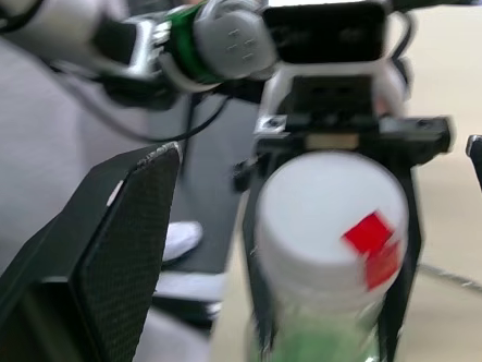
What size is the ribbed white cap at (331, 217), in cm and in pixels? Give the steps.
Actual size: about 3.7 cm
Edges: (331, 152), (331, 310)
Size in the image = 310 - 152 = 158 px
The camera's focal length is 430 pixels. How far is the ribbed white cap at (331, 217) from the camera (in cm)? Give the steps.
Distance from the camera = focal length * actual size / size in the image = 430 * 3.7 / 158 = 10.1 cm
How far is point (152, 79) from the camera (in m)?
0.328
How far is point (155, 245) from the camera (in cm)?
8.1
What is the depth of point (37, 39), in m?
0.282
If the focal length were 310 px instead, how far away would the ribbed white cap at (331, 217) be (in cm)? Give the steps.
Distance from the camera = focal length * actual size / size in the image = 310 * 3.7 / 158 = 7.3 cm
